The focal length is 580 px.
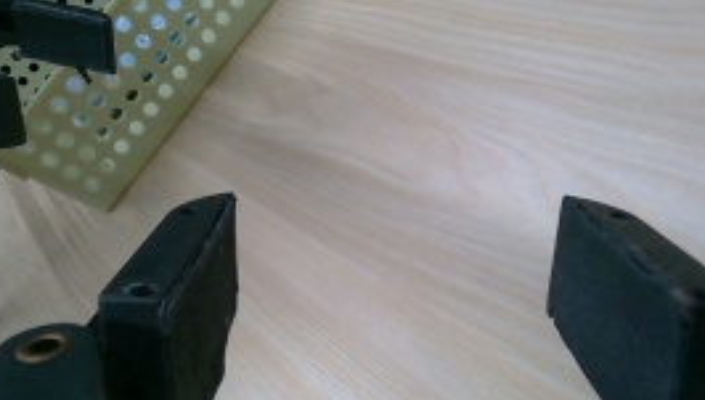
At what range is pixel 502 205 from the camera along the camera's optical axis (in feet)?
0.718

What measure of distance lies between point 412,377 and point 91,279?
0.232 m

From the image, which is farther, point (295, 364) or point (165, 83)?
point (165, 83)

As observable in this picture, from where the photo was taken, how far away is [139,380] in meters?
0.066

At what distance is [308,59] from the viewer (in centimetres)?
33.4

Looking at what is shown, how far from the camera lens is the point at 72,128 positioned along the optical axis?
334 mm

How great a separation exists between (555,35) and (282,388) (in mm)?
185

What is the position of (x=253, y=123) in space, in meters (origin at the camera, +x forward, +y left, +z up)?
(0.335, 0.058, 0.045)

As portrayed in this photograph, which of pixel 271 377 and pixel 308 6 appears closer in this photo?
pixel 271 377

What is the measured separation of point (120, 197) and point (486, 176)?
0.824 feet

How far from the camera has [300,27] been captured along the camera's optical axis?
35.5 centimetres

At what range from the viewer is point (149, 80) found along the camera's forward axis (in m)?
0.356

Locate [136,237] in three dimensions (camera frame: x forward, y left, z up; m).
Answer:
(0.345, 0.131, -0.022)

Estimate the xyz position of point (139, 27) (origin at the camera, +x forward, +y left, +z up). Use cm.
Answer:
(33.6, 12.7, 10.2)

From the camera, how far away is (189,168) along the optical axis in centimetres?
34.9

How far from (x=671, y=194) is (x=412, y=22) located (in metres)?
0.161

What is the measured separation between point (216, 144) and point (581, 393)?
24.5 centimetres

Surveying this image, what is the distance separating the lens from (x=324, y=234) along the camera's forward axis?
0.262 m

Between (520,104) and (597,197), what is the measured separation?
0.055 m

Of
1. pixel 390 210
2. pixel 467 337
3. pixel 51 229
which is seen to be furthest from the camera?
pixel 51 229

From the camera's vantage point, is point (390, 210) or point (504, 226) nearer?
point (504, 226)

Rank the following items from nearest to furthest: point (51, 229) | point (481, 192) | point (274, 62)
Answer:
1. point (481, 192)
2. point (274, 62)
3. point (51, 229)

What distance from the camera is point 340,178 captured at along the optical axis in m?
0.273
